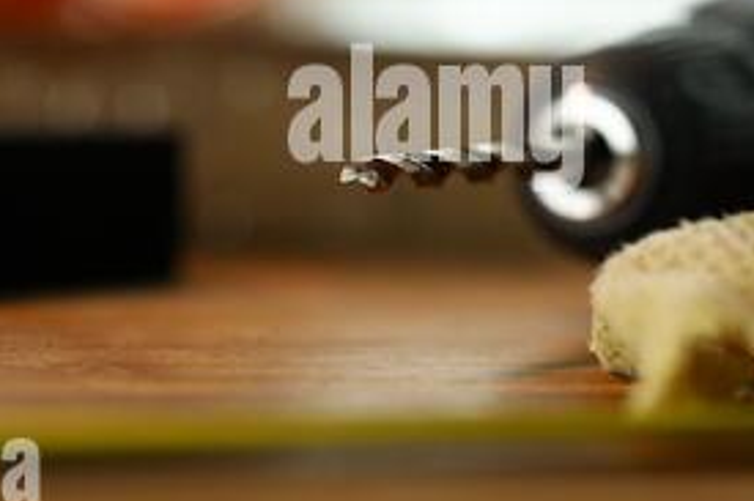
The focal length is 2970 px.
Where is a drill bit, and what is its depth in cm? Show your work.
Position in the image: (440, 165)
Opposite edges: (341, 173), (557, 160)
Span in pixels = sqrt((557 - 341)^2 + (173 - 160)^2) = 216 px
Actual span ≈ 4.5 cm
Depth = focal length * actual span / span in pixels = 2970 * 4.5 / 216 = 61.9 cm
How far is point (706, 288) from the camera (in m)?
0.581
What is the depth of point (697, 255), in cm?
60.3
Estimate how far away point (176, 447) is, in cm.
53.2
